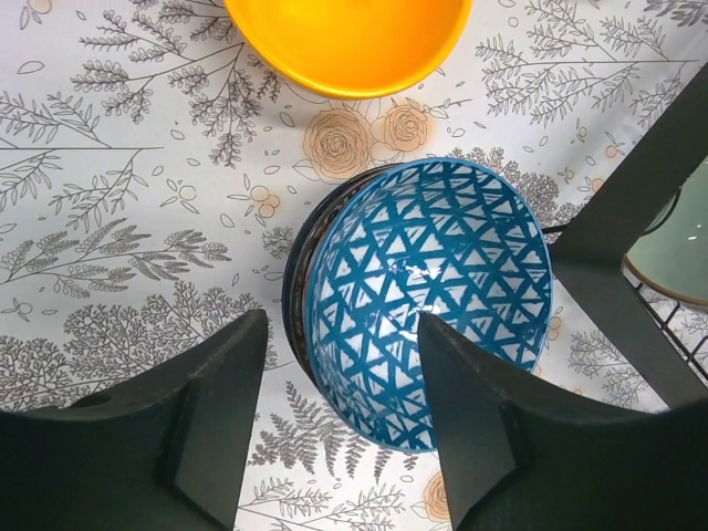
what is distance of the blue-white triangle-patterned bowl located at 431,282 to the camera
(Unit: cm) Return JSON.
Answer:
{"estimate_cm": 22.2}
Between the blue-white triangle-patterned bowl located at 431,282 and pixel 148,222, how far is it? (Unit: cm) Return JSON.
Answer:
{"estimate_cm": 14.8}
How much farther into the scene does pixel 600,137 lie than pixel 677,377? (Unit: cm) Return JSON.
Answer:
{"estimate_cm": 3.7}
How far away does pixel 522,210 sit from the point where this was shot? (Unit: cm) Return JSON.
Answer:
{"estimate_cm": 18.5}
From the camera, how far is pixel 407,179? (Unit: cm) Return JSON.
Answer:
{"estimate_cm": 16.8}
